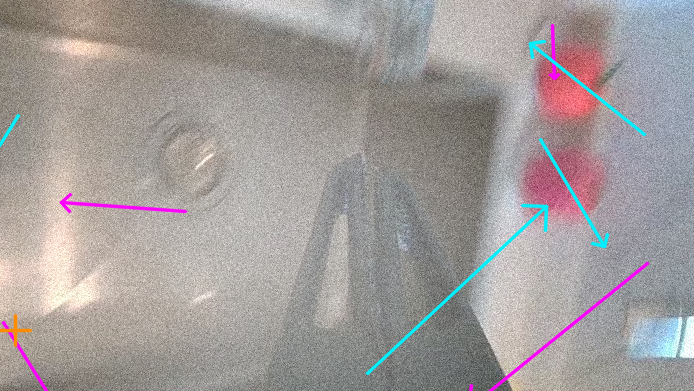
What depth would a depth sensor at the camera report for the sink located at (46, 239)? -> around 460 mm
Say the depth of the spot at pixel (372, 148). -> around 712 mm
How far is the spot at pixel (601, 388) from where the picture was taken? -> around 615 mm
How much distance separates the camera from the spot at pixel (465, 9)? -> around 502 mm
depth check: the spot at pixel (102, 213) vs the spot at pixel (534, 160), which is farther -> the spot at pixel (534, 160)
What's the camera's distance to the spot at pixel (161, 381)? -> around 544 mm
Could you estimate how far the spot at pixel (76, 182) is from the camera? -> around 471 mm
